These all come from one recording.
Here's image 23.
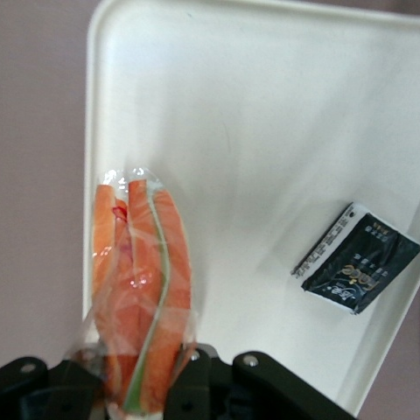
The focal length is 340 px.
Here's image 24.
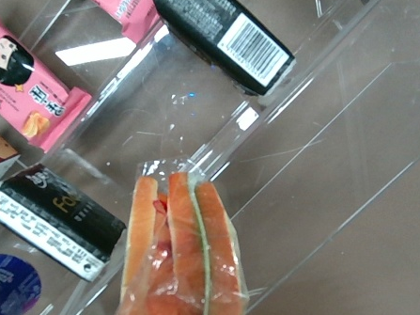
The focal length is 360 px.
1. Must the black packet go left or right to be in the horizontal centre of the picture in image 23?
Left.
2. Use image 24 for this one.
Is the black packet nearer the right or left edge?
Left.
